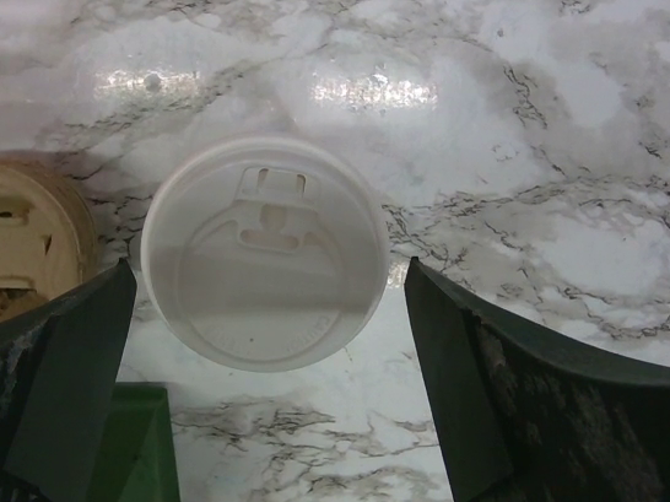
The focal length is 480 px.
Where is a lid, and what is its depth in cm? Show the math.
Location: (266, 236)
Opposite edges: (142, 254), (387, 254)
Span in the image = 387 - 142 = 245 px
Physical span ≈ 8.4 cm
Distance = focal length · physical span / span in the image = 480 · 8.4 / 245 = 16.5 cm
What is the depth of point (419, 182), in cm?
27.6
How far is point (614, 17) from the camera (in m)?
0.255
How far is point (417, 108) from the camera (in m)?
0.266
